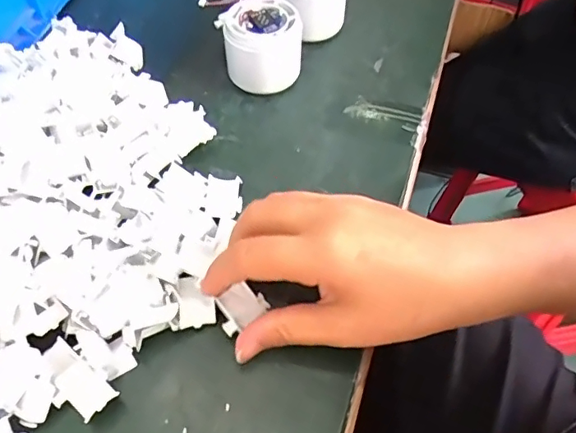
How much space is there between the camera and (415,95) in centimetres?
42.5

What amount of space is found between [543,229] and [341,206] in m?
0.125

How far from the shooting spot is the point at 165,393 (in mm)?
279

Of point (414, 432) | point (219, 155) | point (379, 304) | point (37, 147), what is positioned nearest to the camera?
point (379, 304)

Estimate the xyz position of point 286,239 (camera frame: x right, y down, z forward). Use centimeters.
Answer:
(-0.1, 1.2, 26.3)

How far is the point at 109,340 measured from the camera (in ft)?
0.954

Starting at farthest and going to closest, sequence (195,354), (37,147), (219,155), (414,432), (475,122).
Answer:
(475,122) > (414,432) > (219,155) > (37,147) > (195,354)

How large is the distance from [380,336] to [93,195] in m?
0.197

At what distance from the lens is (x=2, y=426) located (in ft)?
0.832

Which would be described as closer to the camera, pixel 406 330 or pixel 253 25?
pixel 406 330

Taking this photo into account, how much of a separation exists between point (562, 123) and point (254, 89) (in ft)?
1.533

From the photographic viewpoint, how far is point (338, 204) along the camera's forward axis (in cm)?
27.3

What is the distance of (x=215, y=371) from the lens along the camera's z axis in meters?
0.285

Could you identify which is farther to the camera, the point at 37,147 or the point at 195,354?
the point at 37,147

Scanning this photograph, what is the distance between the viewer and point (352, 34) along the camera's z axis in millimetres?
479

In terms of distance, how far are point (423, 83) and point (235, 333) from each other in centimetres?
26.1

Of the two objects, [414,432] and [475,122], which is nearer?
[414,432]

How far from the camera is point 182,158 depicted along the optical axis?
0.374 m

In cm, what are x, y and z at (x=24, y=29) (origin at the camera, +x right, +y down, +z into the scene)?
(-21.7, -15.3, 43.6)

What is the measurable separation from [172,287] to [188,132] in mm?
128

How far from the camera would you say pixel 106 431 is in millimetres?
268

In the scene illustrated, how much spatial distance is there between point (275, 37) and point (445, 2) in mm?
218

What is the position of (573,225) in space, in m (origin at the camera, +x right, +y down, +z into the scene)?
(0.167, 0.006, 0.314)
